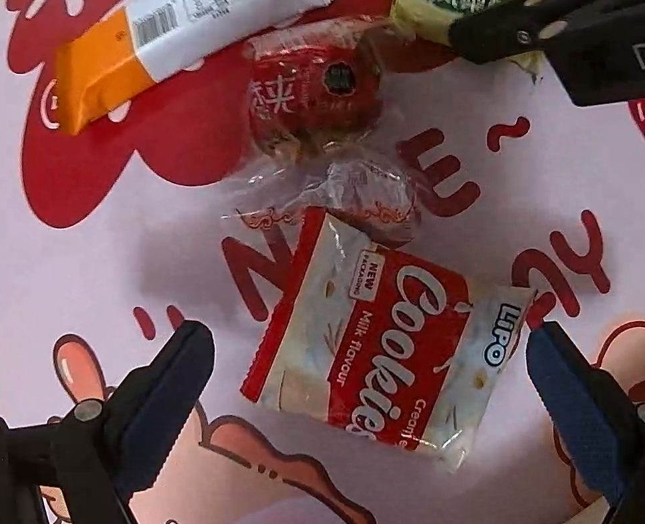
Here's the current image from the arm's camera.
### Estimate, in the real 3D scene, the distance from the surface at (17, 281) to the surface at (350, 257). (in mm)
Roughly 155 mm.

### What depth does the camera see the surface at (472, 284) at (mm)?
It's about 117 mm away.

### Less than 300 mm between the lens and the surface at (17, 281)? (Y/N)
Y

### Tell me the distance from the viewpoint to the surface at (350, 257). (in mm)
Approximately 125 mm.

